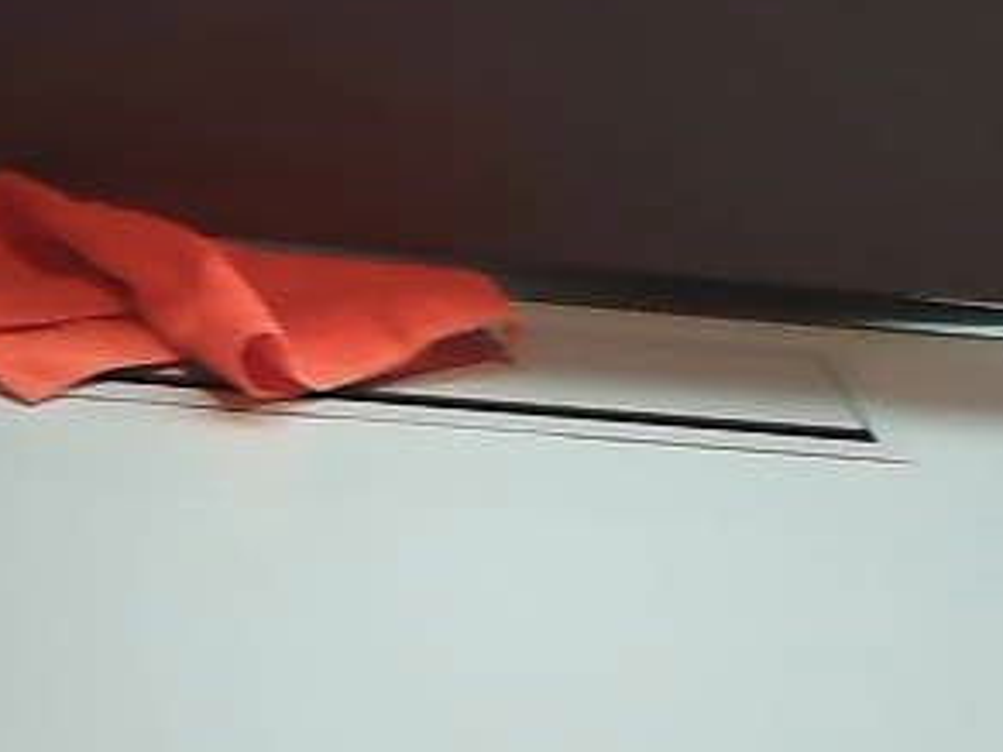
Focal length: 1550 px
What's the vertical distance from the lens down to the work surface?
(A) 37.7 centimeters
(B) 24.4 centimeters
(B) 24.4 centimeters
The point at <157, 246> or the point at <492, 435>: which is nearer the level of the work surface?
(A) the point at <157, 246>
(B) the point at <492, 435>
(B) the point at <492, 435>
